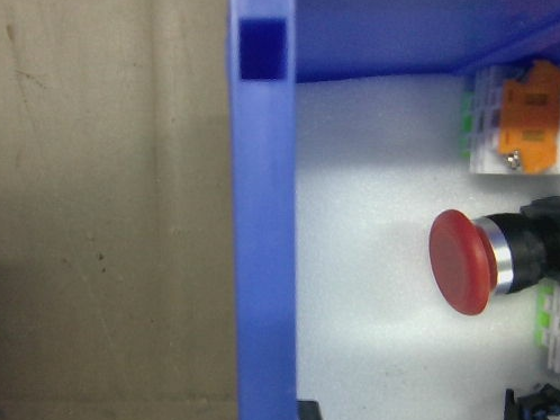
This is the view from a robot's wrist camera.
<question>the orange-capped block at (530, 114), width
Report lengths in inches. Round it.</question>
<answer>1 in</answer>
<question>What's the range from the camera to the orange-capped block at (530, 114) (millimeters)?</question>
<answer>205 mm</answer>
